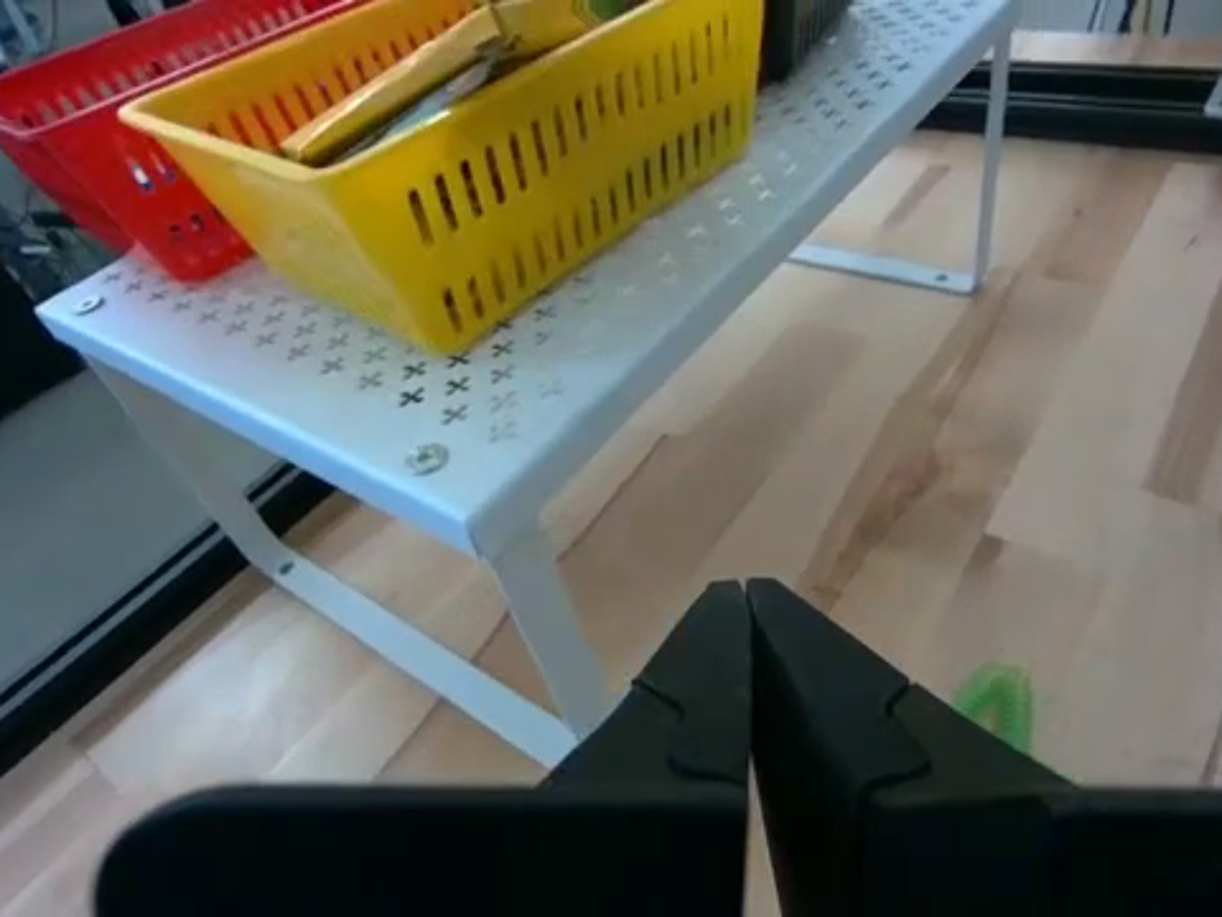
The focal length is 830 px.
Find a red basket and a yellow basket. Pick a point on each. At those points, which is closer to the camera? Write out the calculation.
Red basket: pixel (113, 207), depth ≈ 23.5 cm
Yellow basket: pixel (428, 230), depth ≈ 18.0 cm
Compare the depths: 18.0 < 23.5
Answer: yellow basket
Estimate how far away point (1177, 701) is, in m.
0.249
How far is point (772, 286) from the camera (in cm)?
45.3
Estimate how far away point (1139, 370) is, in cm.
35.3
